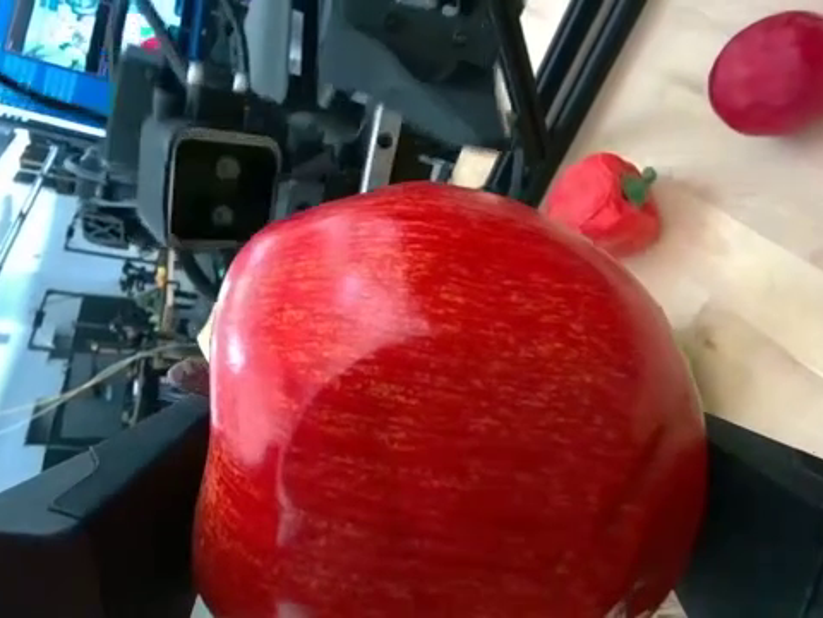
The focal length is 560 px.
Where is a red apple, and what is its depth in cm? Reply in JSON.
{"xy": [455, 469], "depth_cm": 6.3}
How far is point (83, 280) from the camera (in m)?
4.450
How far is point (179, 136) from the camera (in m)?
0.196
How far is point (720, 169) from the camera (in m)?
0.369
